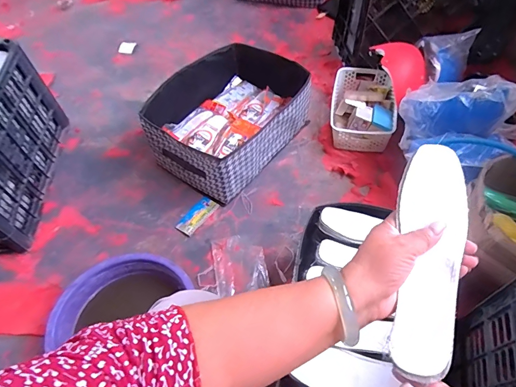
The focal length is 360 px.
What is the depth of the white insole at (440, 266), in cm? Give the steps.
Edges: (435, 144), (425, 382)
Real size: about 22.5 cm
Apparent size = sqrt((435 - 425)^2 + (382 - 144)^2) = 238 px
Distance from the camera = focal length * real size / apparent size = 360 * 22.5 / 238 = 34.0 cm
